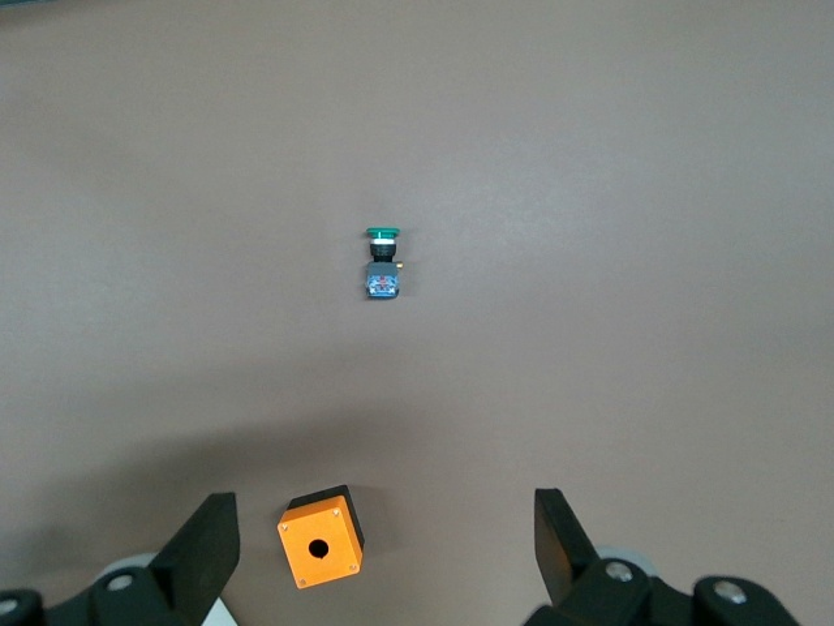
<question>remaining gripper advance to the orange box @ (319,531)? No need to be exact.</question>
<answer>Roughly 36cm.</answer>
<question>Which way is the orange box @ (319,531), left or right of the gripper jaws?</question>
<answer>Left.</answer>
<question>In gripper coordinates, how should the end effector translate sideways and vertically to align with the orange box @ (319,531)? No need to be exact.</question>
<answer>9cm left and 22cm down.</answer>
